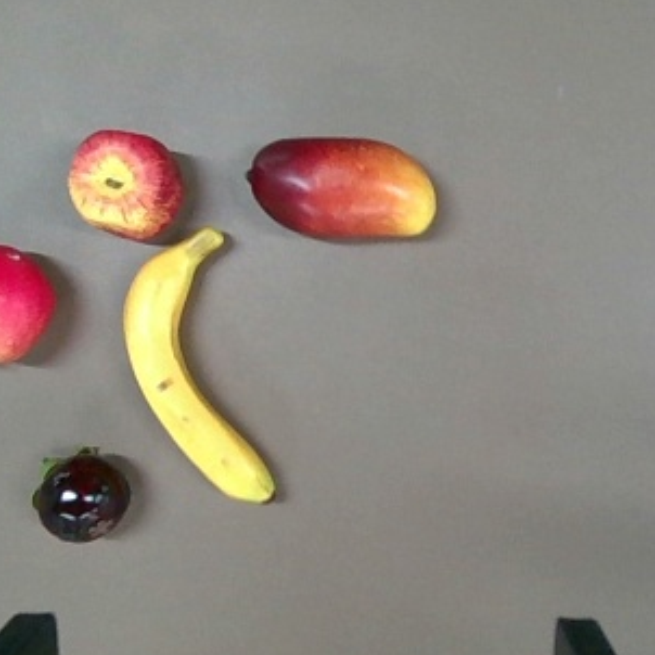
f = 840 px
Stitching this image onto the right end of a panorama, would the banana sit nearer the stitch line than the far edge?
Yes
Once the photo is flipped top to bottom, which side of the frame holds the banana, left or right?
Left
